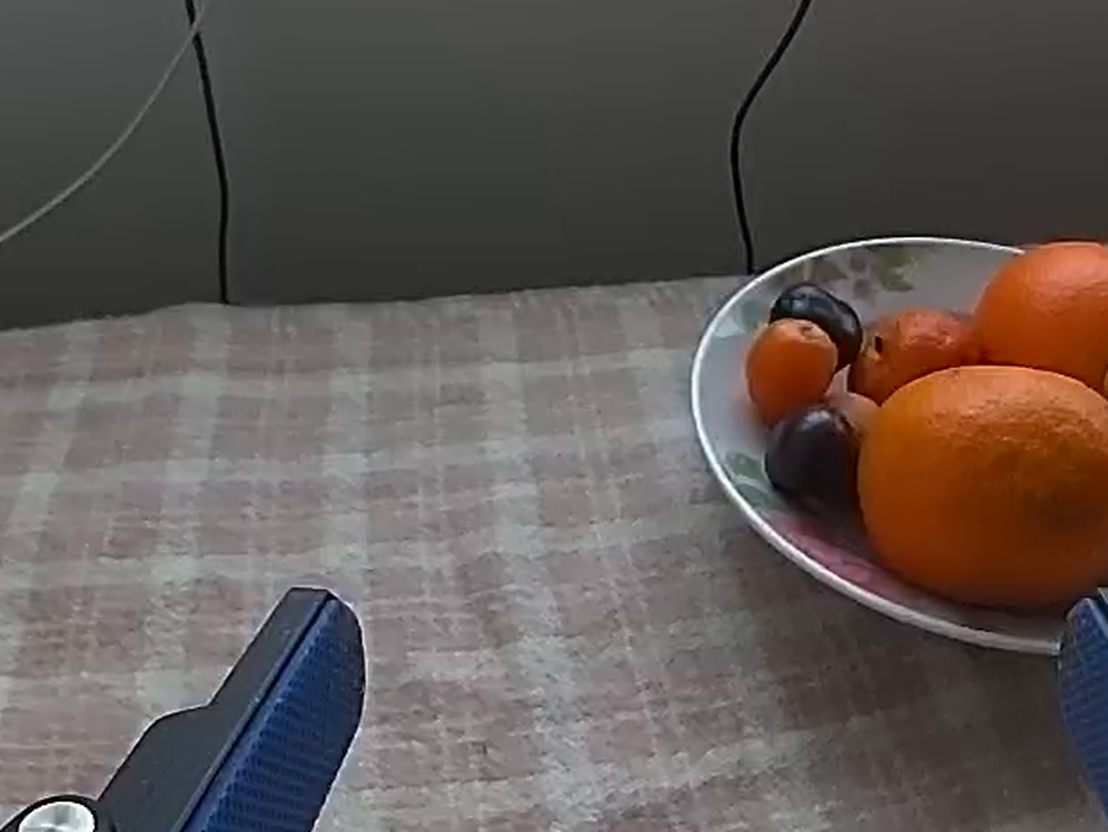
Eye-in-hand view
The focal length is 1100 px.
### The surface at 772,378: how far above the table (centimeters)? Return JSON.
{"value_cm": 3.8}

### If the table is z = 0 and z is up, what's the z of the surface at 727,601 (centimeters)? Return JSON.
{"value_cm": 0.0}

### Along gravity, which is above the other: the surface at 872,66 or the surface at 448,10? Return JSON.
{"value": "surface at 448,10"}

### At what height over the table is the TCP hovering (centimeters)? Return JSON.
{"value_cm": 11.3}

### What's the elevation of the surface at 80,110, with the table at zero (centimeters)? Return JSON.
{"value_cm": 3.2}

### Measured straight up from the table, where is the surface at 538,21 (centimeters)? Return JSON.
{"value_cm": 5.8}

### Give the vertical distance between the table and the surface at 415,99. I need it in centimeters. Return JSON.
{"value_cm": 2.5}

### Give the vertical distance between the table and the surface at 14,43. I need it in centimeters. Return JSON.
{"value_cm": 6.5}

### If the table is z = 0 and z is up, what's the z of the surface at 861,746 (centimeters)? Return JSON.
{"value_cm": 0.0}

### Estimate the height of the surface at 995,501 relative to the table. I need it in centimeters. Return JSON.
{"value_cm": 5.6}

